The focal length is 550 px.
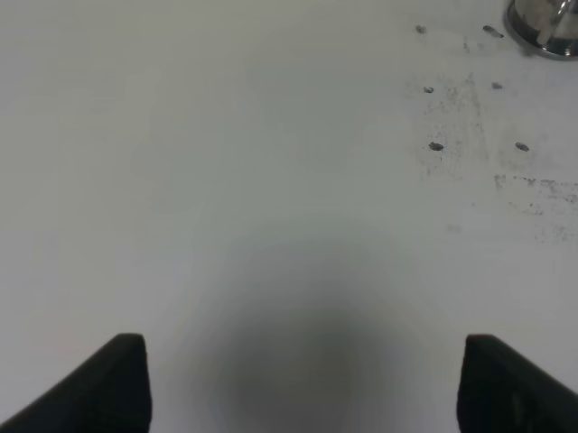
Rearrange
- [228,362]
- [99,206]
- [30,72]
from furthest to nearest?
1. [30,72]
2. [99,206]
3. [228,362]

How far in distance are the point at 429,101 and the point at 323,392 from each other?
265 millimetres

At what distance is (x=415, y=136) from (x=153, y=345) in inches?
10.15

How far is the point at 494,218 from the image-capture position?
0.406 metres

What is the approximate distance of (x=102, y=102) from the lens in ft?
1.454

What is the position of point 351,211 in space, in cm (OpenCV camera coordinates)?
(4.2, -0.7, 40.1)

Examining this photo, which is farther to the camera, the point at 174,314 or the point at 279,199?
the point at 279,199

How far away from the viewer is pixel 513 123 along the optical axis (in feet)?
1.508

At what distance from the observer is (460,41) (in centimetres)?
51.0

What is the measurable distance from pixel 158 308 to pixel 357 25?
32.3 cm

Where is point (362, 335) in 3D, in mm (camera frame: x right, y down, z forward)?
(44, 73, 350)

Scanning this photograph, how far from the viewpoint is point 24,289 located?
354mm

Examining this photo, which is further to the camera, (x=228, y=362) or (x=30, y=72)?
(x=30, y=72)

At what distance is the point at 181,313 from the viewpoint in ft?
1.150

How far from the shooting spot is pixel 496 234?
398 mm

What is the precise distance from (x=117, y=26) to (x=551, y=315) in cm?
42.2

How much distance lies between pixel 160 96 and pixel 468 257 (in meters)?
0.272

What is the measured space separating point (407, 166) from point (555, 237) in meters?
0.118

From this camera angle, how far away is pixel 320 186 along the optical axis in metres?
0.412

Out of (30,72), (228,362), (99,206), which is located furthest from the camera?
(30,72)

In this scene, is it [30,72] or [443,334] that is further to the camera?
[30,72]

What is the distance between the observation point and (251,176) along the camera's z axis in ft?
1.353

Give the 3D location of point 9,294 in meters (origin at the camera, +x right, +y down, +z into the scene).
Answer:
(-0.181, 0.047, 0.351)
